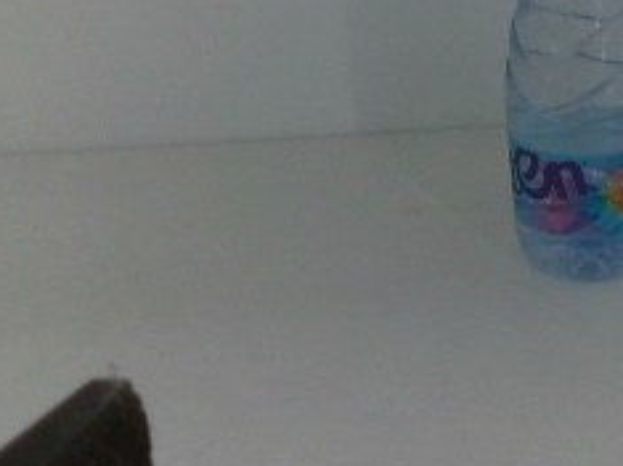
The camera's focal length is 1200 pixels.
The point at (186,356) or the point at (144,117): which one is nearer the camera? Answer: The point at (186,356) is closest.
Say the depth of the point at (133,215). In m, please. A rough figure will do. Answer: I'd estimate 0.61 m.
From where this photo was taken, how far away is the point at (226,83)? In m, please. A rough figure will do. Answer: It's roughly 0.66 m from the lens.
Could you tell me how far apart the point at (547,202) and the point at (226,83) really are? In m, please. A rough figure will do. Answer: That's roughly 0.24 m.
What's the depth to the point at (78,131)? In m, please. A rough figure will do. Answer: Looks like 0.68 m.
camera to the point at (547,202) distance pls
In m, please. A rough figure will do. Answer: Somewhere near 0.48 m.
